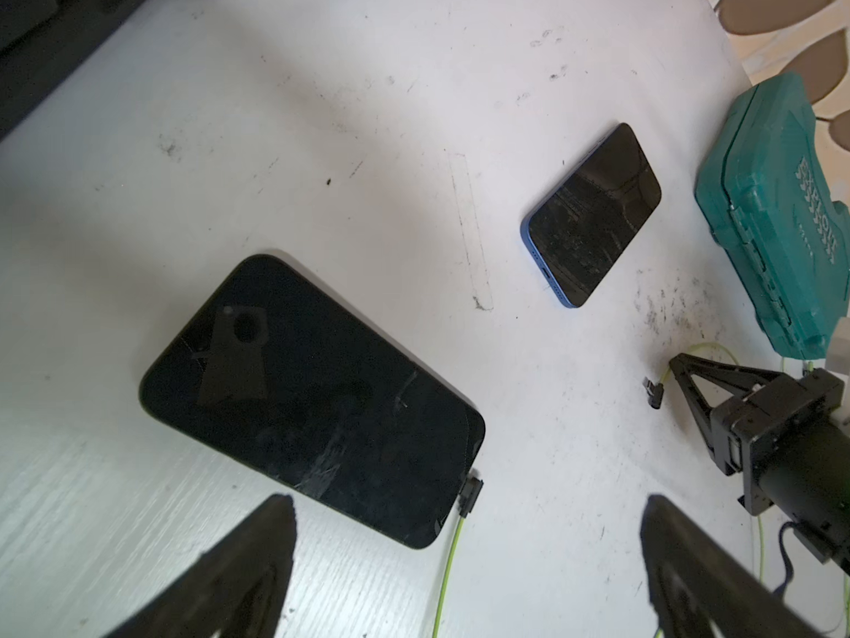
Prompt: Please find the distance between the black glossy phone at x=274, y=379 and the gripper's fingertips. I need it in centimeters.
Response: About 10.7 cm.

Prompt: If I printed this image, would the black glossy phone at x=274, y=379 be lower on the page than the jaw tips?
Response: No.

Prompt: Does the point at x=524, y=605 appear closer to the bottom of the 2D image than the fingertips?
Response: Yes.

